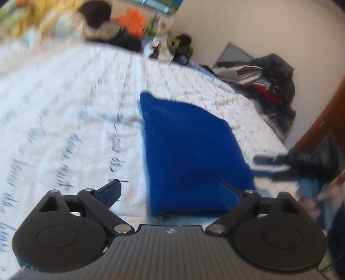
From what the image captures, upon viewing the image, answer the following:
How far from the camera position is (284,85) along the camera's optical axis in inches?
54.55

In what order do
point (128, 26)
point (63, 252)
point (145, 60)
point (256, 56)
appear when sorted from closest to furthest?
point (63, 252), point (145, 60), point (128, 26), point (256, 56)

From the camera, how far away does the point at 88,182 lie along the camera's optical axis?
0.548ft

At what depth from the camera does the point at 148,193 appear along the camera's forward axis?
0.194 m

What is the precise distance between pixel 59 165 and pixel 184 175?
16.0cm

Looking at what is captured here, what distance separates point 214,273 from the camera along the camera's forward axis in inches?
1.38

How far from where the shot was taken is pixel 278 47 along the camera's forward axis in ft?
4.994

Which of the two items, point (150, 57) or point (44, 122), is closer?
point (44, 122)

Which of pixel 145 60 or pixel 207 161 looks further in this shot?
pixel 145 60

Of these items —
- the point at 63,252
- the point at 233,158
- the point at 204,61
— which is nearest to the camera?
the point at 63,252

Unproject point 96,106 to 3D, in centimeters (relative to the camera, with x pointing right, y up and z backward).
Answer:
(-13.3, 6.8, -26.5)

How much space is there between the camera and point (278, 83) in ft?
4.581

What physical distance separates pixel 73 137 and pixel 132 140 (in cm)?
9.3

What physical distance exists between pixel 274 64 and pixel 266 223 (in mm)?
2057

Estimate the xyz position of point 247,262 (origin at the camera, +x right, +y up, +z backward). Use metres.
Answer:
(0.025, -0.039, -0.037)

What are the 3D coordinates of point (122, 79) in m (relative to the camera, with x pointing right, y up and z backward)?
(-0.123, 0.172, -0.390)

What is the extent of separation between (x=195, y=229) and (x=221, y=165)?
0.702 ft

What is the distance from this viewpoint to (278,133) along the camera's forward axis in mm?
1566

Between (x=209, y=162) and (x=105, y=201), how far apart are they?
0.590 ft

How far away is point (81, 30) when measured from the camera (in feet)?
1.620

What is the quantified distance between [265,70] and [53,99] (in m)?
1.916

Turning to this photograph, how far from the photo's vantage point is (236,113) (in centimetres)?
60.6

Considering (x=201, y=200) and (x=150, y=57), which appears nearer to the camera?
(x=201, y=200)
